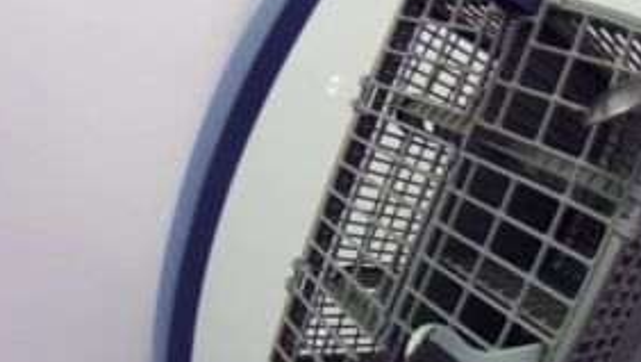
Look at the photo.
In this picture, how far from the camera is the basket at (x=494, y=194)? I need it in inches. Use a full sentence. Measured from the camera, the basket at (x=494, y=194) is 7.3 inches away.
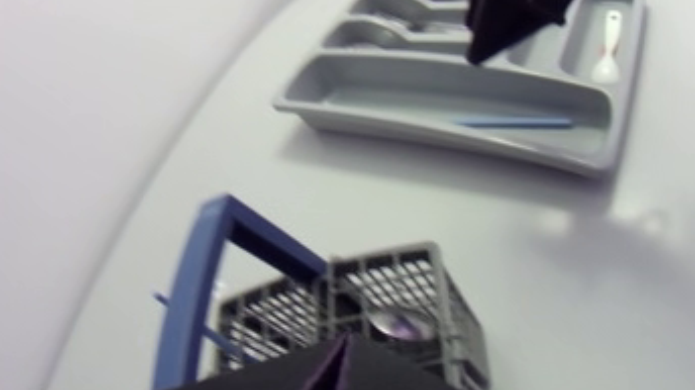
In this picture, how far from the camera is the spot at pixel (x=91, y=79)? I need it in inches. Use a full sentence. Measured from the camera, the spot at pixel (x=91, y=79) is 22.8 inches away.
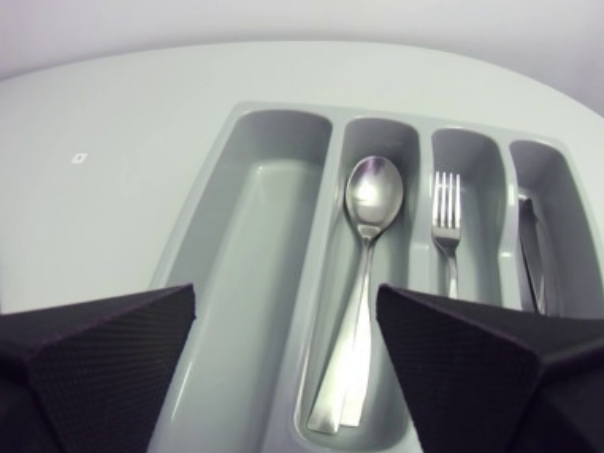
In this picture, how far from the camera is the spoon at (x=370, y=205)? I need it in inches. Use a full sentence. Measured from the camera, the spoon at (x=370, y=205) is 10.3 inches away.
